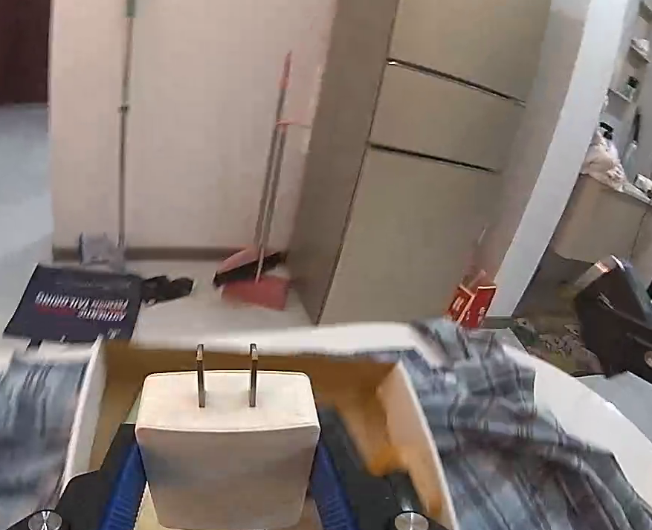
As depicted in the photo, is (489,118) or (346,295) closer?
(489,118)

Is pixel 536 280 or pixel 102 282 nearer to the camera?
pixel 102 282

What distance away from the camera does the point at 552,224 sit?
1770mm

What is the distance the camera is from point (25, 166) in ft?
7.477

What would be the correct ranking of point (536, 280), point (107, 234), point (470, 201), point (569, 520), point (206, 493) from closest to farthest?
point (206, 493) → point (569, 520) → point (470, 201) → point (107, 234) → point (536, 280)

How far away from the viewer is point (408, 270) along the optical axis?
1.555 metres

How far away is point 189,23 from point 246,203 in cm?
72.0

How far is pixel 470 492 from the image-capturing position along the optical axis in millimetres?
331

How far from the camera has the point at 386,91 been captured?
1.179 meters

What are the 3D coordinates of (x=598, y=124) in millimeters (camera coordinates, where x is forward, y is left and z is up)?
(1572, -1142, 590)

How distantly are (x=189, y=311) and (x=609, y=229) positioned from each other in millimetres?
1930

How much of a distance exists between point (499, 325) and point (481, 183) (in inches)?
32.97

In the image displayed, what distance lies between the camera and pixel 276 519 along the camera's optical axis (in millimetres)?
116

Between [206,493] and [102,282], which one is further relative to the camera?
[102,282]

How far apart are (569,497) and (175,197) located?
157.8 centimetres

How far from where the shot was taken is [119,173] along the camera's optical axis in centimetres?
149.3

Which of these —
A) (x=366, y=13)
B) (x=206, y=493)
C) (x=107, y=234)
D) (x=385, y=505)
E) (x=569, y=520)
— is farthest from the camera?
(x=107, y=234)

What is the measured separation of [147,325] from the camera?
1.430 meters

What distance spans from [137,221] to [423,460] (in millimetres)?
1565

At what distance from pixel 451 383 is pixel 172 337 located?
1.183 m

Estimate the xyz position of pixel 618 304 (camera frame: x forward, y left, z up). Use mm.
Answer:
(159, -122, -12)

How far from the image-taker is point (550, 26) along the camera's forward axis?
1.442 metres

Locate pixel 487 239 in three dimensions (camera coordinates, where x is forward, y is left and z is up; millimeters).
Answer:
(1854, -687, 118)
